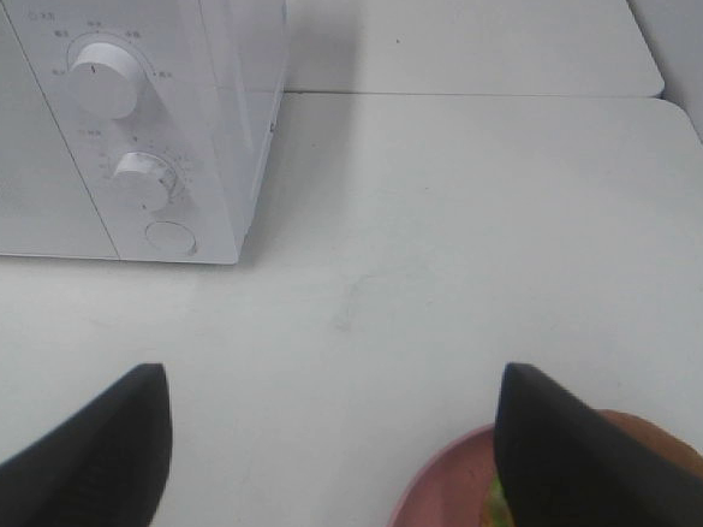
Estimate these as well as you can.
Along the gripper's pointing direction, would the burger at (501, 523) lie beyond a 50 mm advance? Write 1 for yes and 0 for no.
1
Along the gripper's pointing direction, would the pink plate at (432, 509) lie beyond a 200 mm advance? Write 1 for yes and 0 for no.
0
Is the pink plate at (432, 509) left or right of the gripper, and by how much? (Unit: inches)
2.4 in to the right.
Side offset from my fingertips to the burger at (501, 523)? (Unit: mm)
Looks like 85 mm to the right.
